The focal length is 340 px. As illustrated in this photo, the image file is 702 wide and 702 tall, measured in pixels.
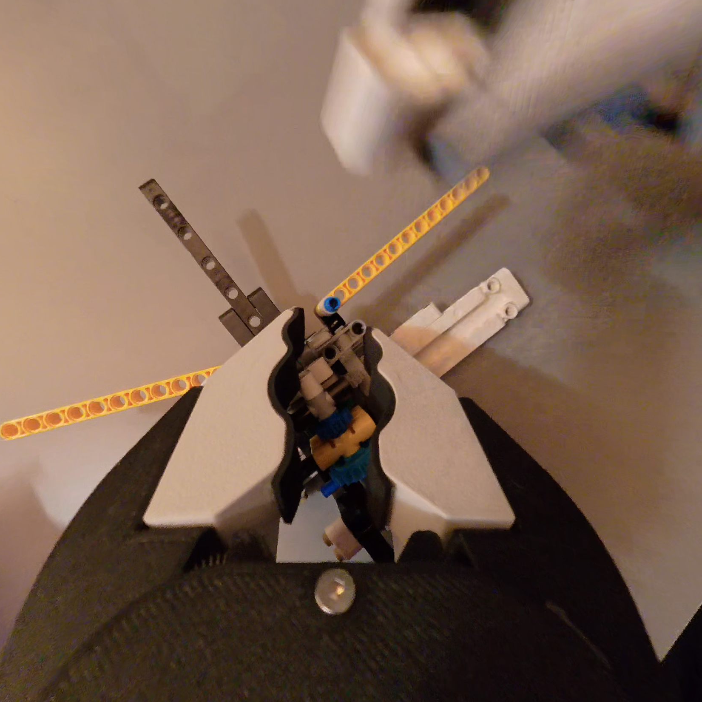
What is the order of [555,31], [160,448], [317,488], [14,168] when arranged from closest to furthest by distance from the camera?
1. [555,31]
2. [160,448]
3. [317,488]
4. [14,168]

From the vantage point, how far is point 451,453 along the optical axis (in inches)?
3.03

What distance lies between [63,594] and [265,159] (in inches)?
8.46

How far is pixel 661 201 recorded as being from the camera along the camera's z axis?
0.203 meters

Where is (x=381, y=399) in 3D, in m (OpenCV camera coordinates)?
(0.009, 0.015, 0.105)

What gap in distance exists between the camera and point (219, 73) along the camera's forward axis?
0.215 meters

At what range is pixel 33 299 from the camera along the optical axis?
0.599ft

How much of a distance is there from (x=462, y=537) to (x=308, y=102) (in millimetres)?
243

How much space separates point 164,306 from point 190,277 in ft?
0.070

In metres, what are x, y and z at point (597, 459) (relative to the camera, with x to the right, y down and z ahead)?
(0.122, 0.055, 0.173)

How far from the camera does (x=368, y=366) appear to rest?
127mm

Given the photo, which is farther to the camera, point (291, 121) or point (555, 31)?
point (291, 121)

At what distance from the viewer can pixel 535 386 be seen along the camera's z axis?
18.0cm

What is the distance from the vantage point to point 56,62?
21.4 cm

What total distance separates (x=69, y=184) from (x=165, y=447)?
0.686 feet

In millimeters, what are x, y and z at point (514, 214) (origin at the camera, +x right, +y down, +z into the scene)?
(93, -77, 200)

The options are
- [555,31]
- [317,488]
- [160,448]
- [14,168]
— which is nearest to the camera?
[555,31]

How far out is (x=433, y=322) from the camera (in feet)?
0.602

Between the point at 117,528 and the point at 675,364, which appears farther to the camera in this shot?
the point at 675,364

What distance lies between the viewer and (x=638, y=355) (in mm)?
185

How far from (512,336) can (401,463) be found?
0.451 ft

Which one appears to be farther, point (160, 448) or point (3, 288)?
point (3, 288)

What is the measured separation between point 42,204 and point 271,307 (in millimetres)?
162
